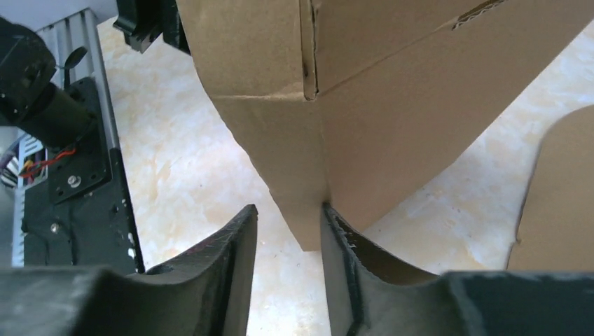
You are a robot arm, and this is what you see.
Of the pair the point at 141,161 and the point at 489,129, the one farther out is the point at 141,161.
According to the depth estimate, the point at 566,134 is 11 inches from the camera.
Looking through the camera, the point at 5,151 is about 16 inches away.
